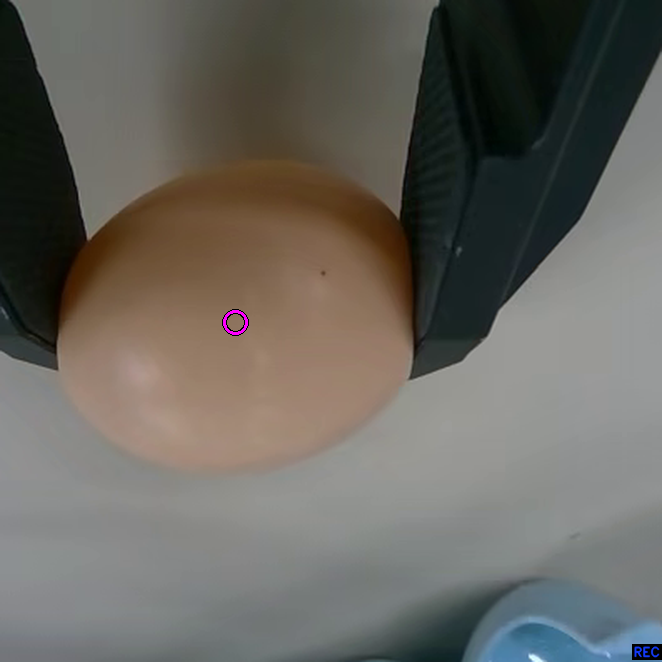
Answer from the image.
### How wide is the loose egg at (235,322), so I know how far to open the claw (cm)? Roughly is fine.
around 4 centimeters

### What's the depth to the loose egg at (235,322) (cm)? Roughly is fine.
around 7 centimeters

